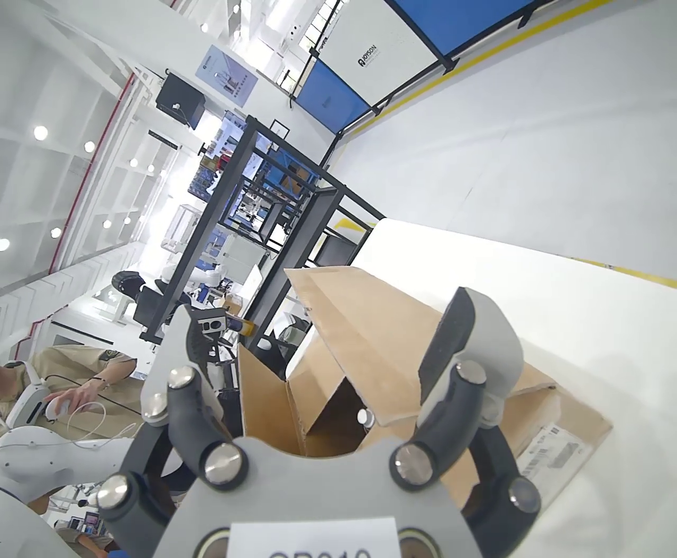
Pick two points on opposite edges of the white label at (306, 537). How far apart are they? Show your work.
Physical span ≈ 3.2 cm
Endpoints: (229, 537), (398, 537)
Span in the image = 398 - 229 = 169 px
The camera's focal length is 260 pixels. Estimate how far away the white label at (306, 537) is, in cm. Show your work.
Distance = focal length × physical span / span in the image = 260 × 3.2 / 169 = 4.9 cm
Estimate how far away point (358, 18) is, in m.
2.159
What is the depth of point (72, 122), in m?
3.282
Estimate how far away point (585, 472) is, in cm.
20.9
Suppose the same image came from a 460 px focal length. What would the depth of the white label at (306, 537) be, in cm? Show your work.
Distance = focal length × physical span / span in the image = 460 × 3.2 / 169 = 8.7 cm
